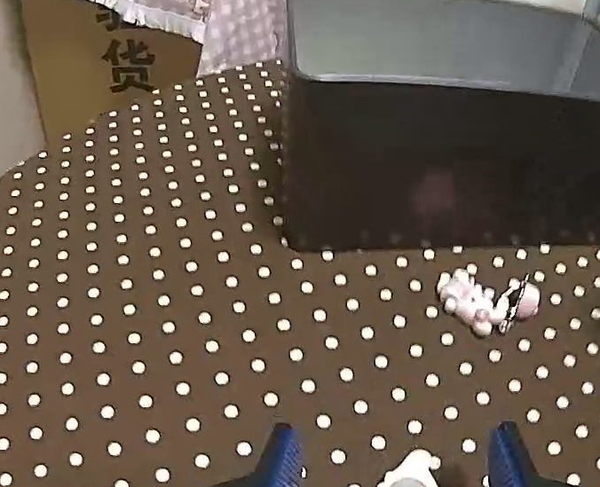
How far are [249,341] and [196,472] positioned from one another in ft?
0.152

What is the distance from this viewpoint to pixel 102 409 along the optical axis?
150 mm

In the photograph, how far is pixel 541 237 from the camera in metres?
0.198

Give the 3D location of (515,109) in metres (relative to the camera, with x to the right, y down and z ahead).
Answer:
(0.065, -0.043, 0.157)

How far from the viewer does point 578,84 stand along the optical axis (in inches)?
6.29

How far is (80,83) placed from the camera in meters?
0.944

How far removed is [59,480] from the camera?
13.2 centimetres

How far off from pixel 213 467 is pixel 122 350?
49 millimetres

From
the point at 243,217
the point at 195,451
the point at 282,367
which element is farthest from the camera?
the point at 243,217

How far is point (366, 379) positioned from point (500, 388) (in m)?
0.041

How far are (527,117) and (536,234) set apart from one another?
56 millimetres

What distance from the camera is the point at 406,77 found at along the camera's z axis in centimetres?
15.1

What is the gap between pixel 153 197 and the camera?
0.217 m

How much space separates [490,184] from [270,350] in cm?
9.2

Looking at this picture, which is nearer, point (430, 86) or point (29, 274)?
point (430, 86)

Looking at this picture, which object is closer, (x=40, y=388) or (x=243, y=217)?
(x=40, y=388)

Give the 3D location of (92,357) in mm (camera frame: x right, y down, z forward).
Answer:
(-66, 34, 162)

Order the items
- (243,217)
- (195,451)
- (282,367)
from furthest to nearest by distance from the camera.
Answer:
(243,217)
(282,367)
(195,451)

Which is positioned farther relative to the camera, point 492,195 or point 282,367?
point 492,195

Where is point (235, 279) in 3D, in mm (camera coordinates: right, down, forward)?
(-22, 12, 186)

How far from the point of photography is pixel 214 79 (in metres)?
0.291

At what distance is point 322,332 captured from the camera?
0.170m

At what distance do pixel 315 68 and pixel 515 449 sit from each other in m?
0.114
